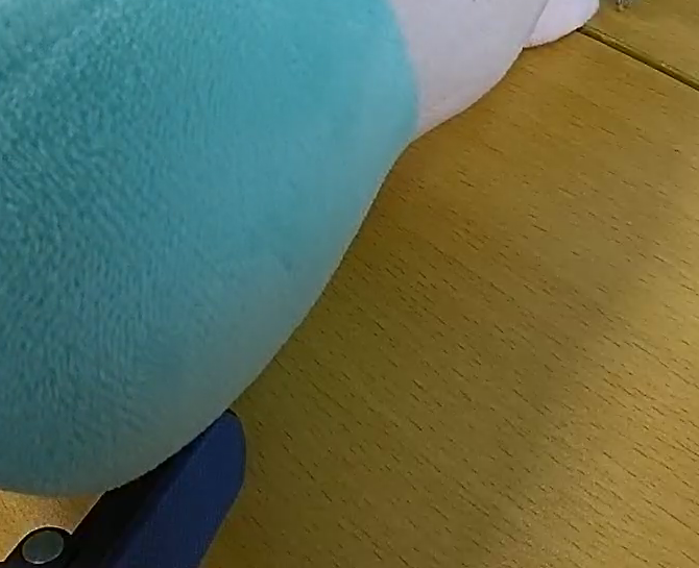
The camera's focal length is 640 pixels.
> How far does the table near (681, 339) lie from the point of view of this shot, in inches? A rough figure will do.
About 5 in from the camera.
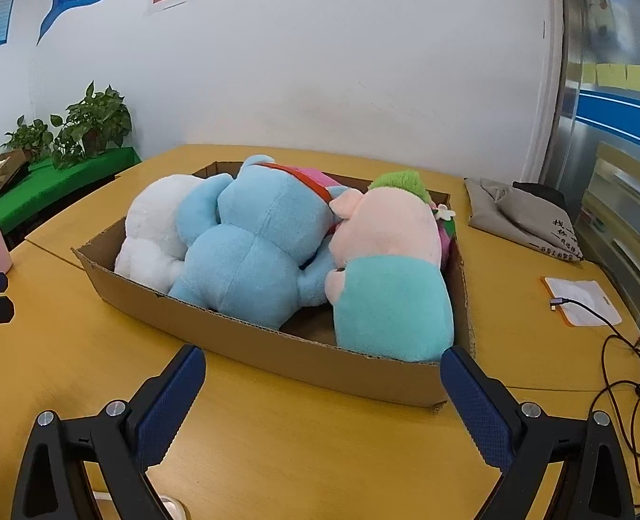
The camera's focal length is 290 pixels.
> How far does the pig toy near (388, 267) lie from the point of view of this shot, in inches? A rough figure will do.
About 9 in from the camera.
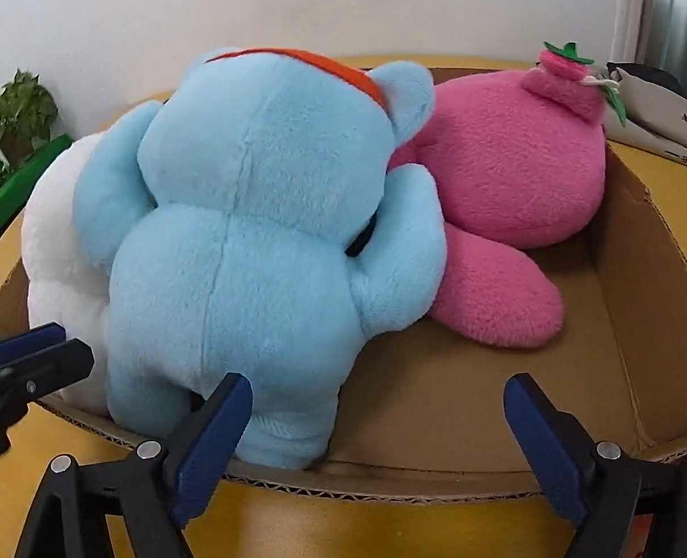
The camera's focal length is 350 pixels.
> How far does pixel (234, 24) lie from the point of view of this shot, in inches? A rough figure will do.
About 26 in from the camera.
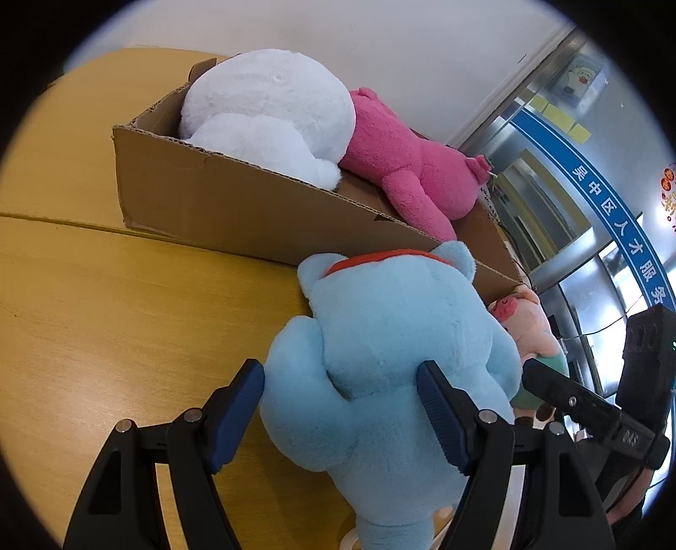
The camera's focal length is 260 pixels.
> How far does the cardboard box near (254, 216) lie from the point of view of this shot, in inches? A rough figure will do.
About 6 in from the camera.
